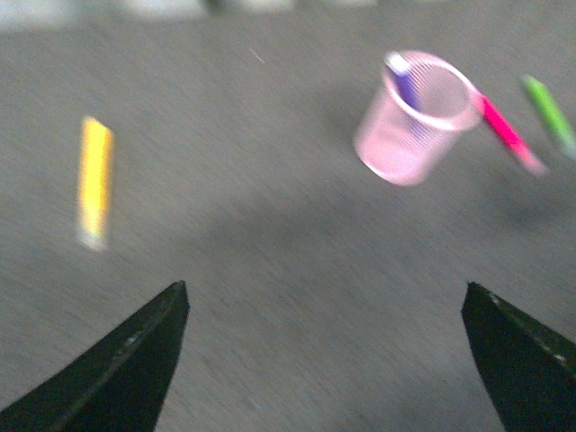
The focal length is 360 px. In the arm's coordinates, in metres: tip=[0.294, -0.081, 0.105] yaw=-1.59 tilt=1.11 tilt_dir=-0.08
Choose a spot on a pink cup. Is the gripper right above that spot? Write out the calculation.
Pink cup: pixel (400, 141)
Spot straight below the gripper: (259, 395)
Offset right in the image ≈ 0.119 m
Offset up in the image ≈ 0.217 m
Image right, in the arm's axes = (cos(yaw), sin(yaw)) = (cos(-1.59), sin(-1.59)) = (-0.019, -1.000)
Image up, in the arm's axes = (-sin(yaw), cos(yaw)) = (1.000, -0.019)
Move = offset right · image right + offset up · image up = 0.119 · (-0.019, -1.000) + 0.217 · (1.000, -0.019) = (0.215, -0.123) m
New position = tip + move = (0.294, -0.081) + (0.215, -0.123) = (0.509, -0.204) m
Length of the move = √(0.215² + (-0.123)²) = 0.248 m
Lined up (within 0.02 m)? 0.248 ≥ 0.02, so no
